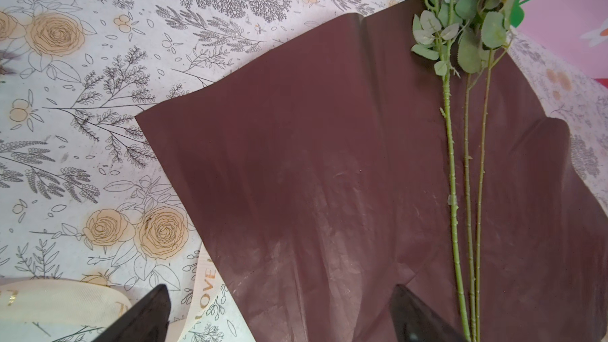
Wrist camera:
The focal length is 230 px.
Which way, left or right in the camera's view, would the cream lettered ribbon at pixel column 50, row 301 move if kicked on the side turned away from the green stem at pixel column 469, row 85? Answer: right
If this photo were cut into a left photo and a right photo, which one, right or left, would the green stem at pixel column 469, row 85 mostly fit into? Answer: right
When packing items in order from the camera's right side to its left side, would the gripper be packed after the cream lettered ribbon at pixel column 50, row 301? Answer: no
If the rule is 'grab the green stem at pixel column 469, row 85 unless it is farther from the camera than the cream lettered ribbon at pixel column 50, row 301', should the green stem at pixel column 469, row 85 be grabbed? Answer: no
